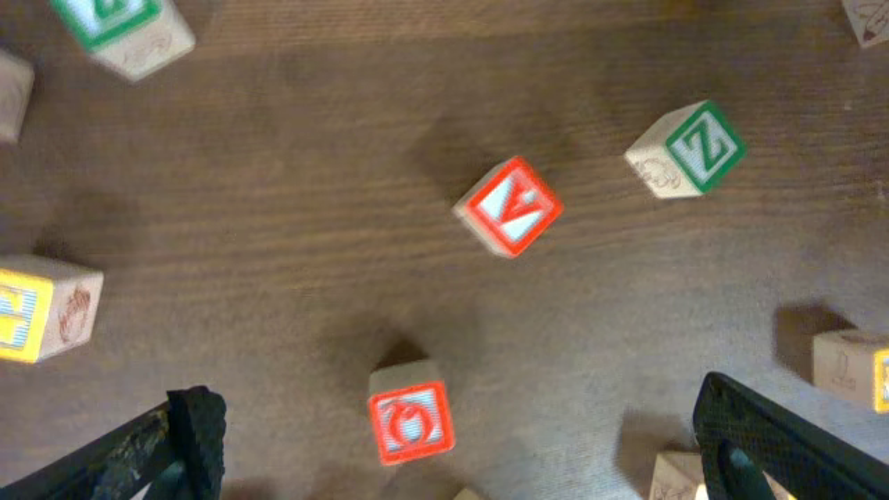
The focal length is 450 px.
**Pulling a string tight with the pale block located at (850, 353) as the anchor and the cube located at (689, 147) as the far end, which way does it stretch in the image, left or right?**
left

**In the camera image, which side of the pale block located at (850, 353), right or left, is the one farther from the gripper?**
right

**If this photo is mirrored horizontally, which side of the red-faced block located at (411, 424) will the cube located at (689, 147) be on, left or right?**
left

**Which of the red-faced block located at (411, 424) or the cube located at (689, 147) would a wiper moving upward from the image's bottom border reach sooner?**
the red-faced block

